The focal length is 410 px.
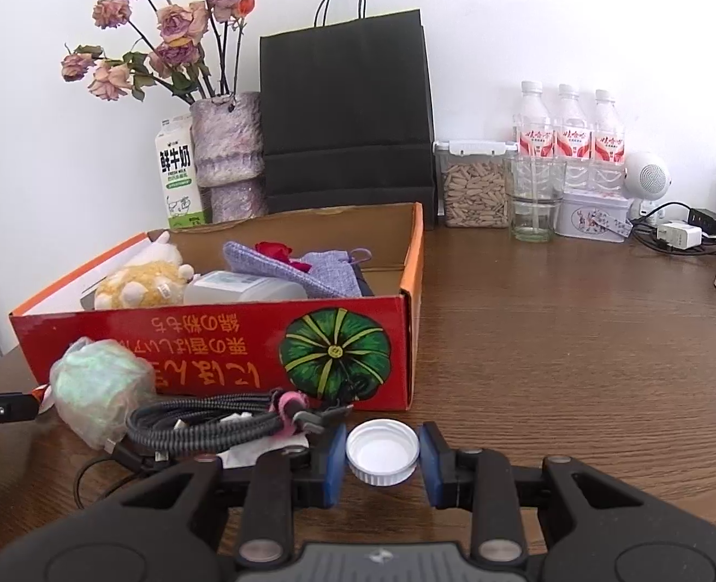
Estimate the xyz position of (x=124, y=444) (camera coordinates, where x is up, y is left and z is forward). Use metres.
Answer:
(-0.080, 0.131, 0.186)

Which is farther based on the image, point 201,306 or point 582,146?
point 582,146

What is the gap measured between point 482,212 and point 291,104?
1.052ft

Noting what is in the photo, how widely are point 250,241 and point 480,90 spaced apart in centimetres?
43.4

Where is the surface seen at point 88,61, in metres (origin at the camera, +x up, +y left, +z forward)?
(0.414, 0.472, 0.506)

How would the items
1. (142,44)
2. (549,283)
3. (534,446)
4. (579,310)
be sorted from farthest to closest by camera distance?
(142,44) → (549,283) → (579,310) → (534,446)

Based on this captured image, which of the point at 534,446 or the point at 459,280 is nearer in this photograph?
the point at 534,446

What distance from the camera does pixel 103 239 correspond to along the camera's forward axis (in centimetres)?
86.8

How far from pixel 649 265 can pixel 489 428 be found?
0.358 metres

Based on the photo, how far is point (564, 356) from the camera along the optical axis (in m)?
0.249

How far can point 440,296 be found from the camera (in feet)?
1.158

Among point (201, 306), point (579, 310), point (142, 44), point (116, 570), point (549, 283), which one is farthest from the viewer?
point (142, 44)

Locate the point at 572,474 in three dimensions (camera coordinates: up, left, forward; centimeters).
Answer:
(-4.0, -4.8, 7.4)

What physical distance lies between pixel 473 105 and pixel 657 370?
511 millimetres

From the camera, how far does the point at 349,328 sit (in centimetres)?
19.6

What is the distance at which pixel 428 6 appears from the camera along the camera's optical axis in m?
0.536

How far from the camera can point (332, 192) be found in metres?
0.586

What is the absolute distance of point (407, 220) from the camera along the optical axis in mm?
394

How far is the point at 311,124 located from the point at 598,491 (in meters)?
0.582

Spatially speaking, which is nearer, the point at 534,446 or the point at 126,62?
the point at 534,446

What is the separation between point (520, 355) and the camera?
0.834ft

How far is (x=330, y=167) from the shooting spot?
57.4 cm

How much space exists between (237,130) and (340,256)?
1.219 feet
